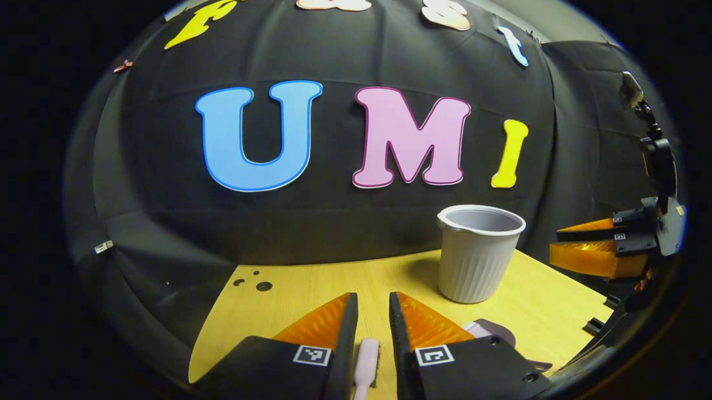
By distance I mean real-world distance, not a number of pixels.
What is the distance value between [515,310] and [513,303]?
0.030 m

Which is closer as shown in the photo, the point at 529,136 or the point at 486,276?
the point at 486,276

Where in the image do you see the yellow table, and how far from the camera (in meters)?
(321,281), 0.554 meters

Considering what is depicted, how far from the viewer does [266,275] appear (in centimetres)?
56.7

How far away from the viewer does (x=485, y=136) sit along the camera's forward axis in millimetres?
570

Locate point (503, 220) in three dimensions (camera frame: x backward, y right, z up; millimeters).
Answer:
(-463, 398, -63)

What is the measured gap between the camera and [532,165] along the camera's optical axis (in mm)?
649

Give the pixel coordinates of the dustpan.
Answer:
(491,330)

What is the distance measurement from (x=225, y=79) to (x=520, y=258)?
1.156 metres

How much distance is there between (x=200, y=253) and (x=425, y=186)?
727mm

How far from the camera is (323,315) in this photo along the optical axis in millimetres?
109

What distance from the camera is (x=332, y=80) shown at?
1.459 feet

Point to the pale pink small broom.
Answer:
[364,366]

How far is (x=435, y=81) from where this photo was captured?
48.8 cm

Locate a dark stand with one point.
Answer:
(658, 157)

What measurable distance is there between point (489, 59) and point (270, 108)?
0.789 meters

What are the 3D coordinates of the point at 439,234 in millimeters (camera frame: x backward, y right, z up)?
(-661, 284, -135)

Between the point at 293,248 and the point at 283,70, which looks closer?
the point at 283,70

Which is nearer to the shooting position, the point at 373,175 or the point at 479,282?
the point at 479,282

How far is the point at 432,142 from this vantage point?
21.32 inches

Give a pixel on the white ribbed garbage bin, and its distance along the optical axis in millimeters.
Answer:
(478, 261), 377 millimeters

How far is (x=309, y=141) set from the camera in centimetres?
48.7
